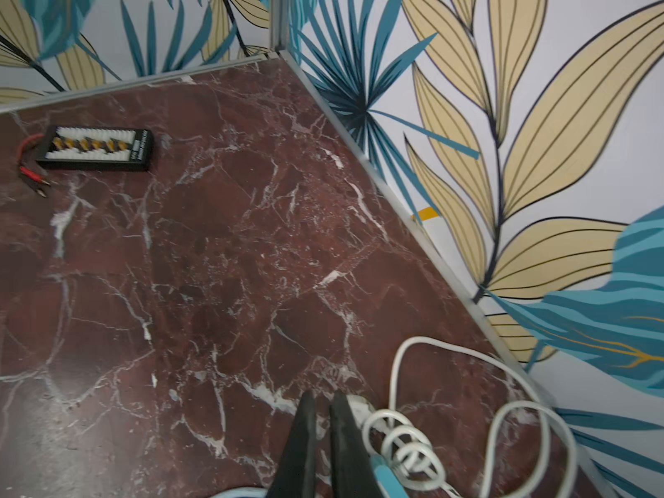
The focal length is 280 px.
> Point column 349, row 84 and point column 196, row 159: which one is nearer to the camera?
point column 196, row 159
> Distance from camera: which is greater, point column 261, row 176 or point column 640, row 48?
point column 261, row 176
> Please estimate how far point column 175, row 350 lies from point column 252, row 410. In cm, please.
11.5
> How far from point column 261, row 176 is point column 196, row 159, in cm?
10.8
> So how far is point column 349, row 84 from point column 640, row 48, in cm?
38.7
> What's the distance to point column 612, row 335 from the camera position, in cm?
32.3
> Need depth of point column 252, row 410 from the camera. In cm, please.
32.2
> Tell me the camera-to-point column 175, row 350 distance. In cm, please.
33.2
